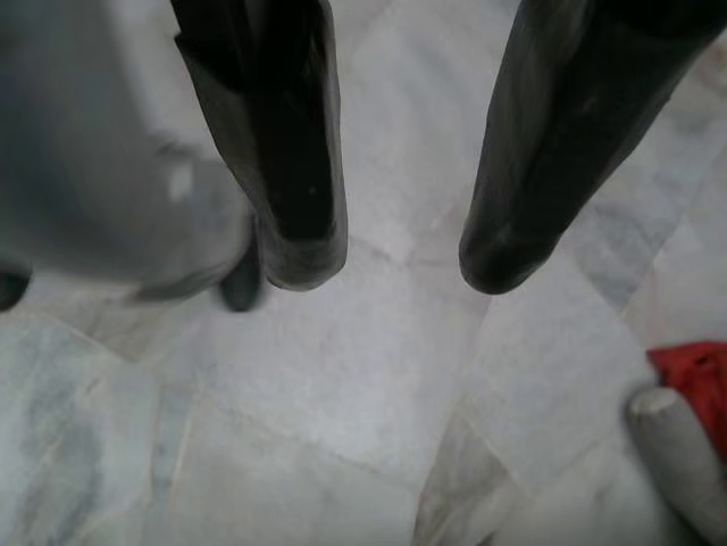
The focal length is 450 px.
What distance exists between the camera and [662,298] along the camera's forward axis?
0.713 m

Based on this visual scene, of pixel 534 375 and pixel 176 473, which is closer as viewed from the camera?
pixel 176 473

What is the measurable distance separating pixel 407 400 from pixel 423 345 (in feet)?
0.261

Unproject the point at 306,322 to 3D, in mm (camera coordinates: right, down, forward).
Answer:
(-82, 60, 605)

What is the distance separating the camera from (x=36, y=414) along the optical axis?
532mm

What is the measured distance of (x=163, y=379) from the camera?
1.847 ft

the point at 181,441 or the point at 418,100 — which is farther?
the point at 418,100

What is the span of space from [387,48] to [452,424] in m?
0.566

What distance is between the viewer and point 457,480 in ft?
2.021

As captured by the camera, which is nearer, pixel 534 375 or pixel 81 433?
pixel 81 433

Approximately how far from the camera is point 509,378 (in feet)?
2.115

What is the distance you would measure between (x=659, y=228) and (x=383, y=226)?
1.548ft

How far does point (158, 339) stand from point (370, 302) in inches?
11.04

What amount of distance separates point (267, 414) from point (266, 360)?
0.071 meters

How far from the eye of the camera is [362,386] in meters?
0.609

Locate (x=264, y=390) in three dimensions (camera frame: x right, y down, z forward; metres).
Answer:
(-0.135, 0.148, 0.586)

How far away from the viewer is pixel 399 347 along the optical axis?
62.3 centimetres

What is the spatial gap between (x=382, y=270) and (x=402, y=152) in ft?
0.579

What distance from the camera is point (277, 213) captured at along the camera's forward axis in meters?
0.067

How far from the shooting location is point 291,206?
0.066 metres

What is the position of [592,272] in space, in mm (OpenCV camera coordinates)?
(350, -9, 690)
